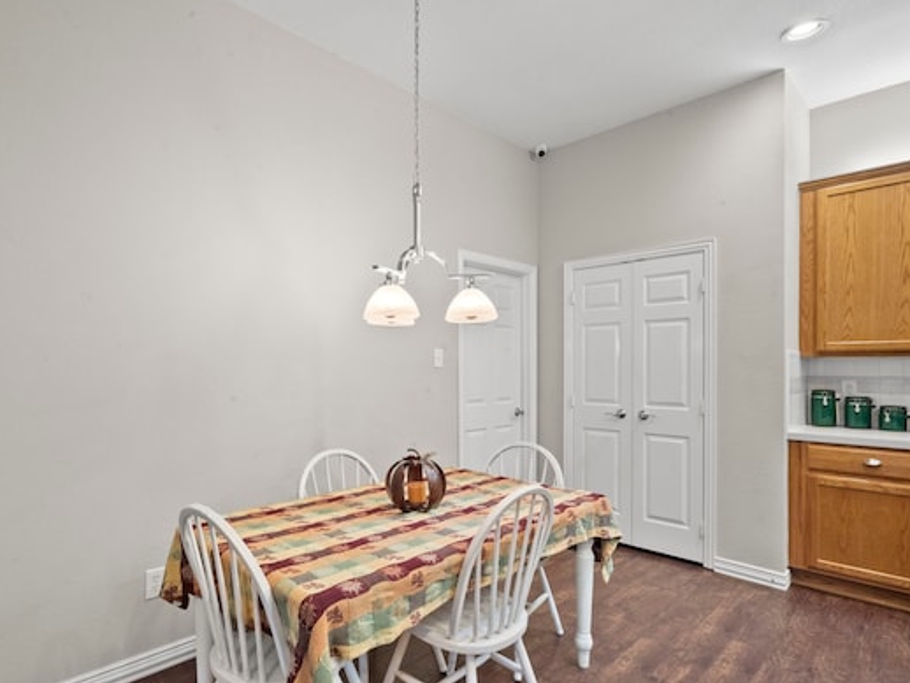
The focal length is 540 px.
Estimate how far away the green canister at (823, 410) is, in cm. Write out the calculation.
Opposite edges: (822, 388), (822, 427)
True span ~ 23.4 cm
Span in pixels = 427 - 388 = 39 px
Distance from the camera = focal length * true span / span in pixels = 540 * 23.4 / 39 = 324.0 cm
